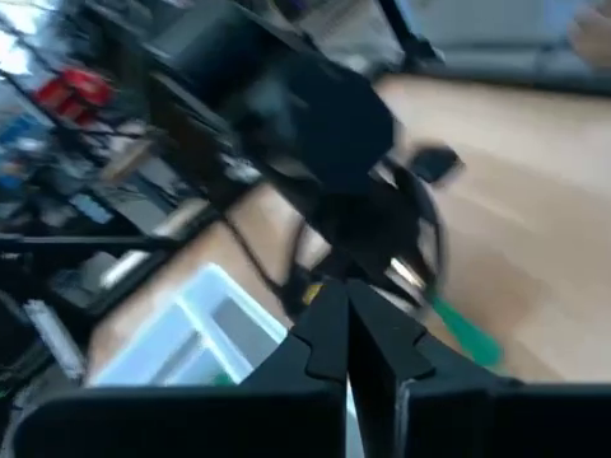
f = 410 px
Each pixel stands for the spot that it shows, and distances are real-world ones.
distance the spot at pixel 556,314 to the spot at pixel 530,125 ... 24 cm
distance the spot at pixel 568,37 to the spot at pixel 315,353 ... 246 cm
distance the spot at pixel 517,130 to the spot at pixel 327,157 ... 33 cm
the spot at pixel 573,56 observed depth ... 198 cm
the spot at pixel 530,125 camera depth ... 45 cm
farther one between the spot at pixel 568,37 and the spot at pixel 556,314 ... the spot at pixel 568,37
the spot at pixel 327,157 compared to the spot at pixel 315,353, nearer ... the spot at pixel 315,353
